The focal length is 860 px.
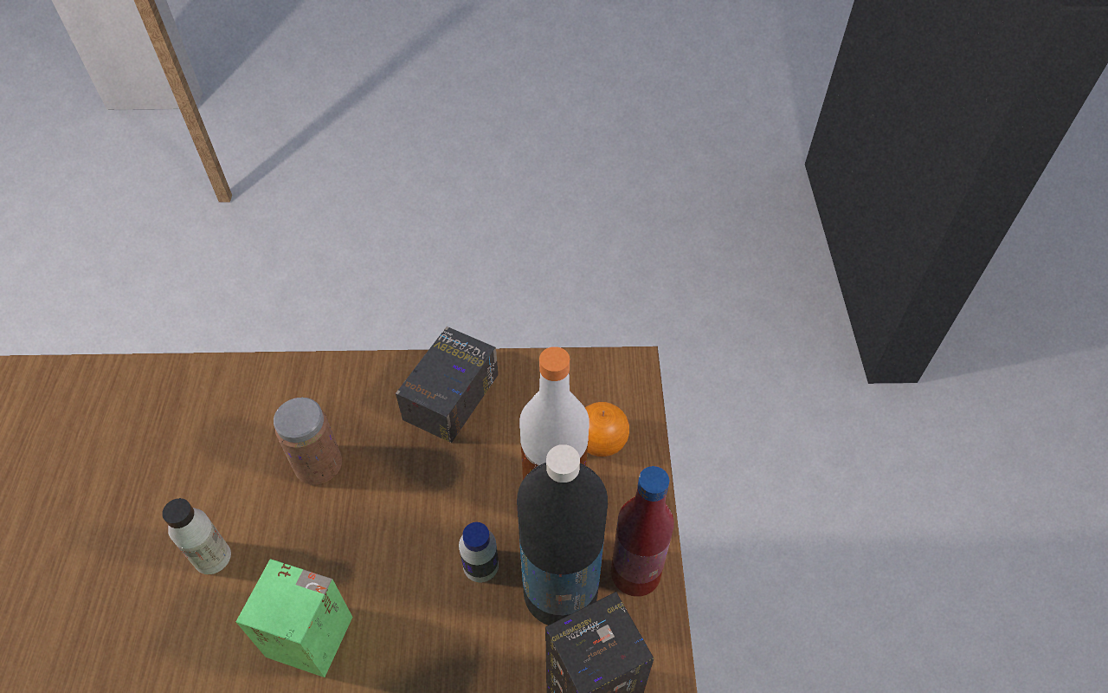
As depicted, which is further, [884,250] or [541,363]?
[884,250]

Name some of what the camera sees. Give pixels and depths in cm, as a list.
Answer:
- bottle (196,536): 95.7 cm

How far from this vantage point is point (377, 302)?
2.326 m

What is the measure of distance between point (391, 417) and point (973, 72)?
1265 mm

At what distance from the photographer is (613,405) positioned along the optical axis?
1.102 meters

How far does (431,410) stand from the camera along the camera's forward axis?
1.089 metres

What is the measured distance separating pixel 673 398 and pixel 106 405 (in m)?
1.328

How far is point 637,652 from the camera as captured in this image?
2.495ft

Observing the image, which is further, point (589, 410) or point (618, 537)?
point (589, 410)

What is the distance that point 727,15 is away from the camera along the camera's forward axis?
10.359ft

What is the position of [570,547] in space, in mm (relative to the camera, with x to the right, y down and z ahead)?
(15, 191, 813)

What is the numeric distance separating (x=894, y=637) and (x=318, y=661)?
1317mm

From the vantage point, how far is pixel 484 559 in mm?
972

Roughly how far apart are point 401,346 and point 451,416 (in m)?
1.173

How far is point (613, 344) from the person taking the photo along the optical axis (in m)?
2.241

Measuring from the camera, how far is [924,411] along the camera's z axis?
6.944 ft

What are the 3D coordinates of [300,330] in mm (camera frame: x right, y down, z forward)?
(-669, -42, 2268)

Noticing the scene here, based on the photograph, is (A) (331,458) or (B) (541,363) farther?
(A) (331,458)
